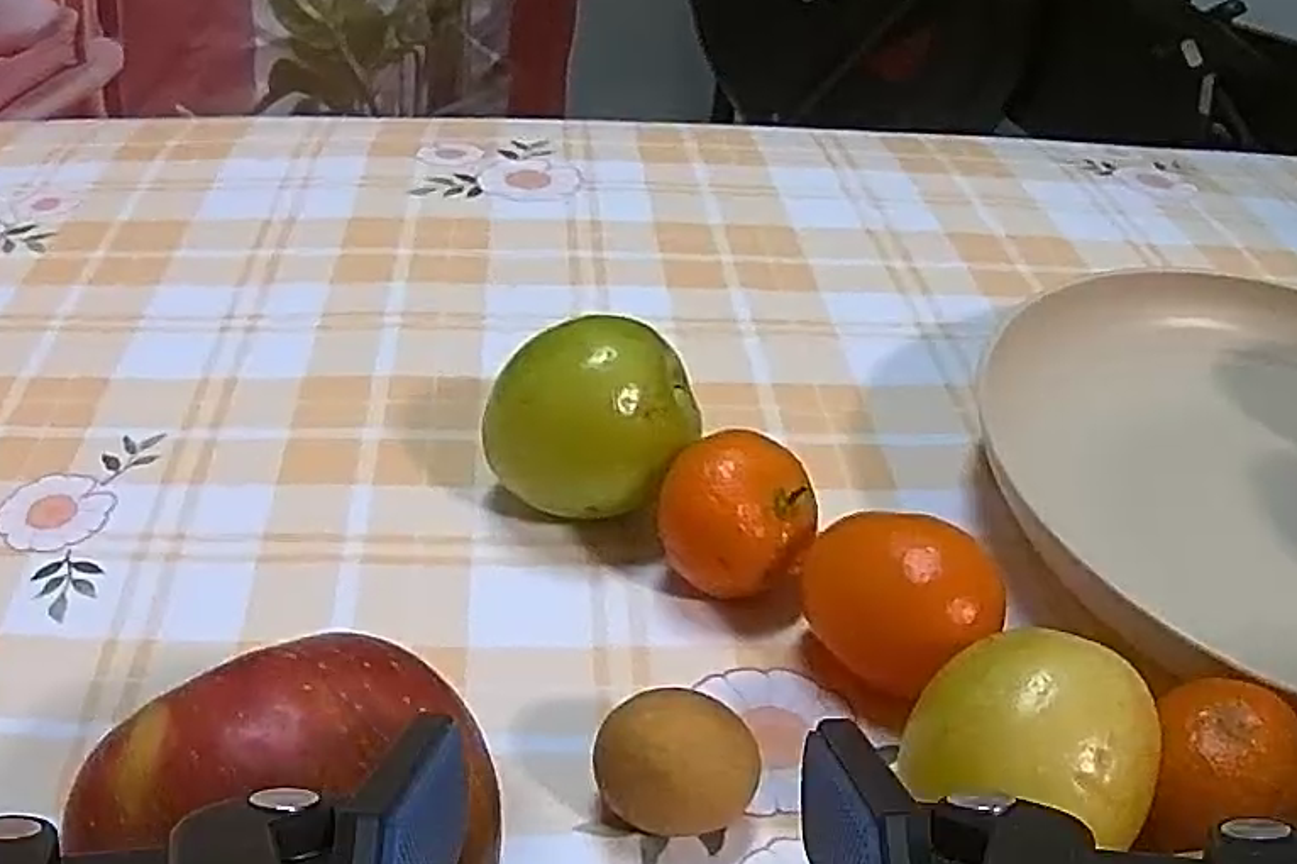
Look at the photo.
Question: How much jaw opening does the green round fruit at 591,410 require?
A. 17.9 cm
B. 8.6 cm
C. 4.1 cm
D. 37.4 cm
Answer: C

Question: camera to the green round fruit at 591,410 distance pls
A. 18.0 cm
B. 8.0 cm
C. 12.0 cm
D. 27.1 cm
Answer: D

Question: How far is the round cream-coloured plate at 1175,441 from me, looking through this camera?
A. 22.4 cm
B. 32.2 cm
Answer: B

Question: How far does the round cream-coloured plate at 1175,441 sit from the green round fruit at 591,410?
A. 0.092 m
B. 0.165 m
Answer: B

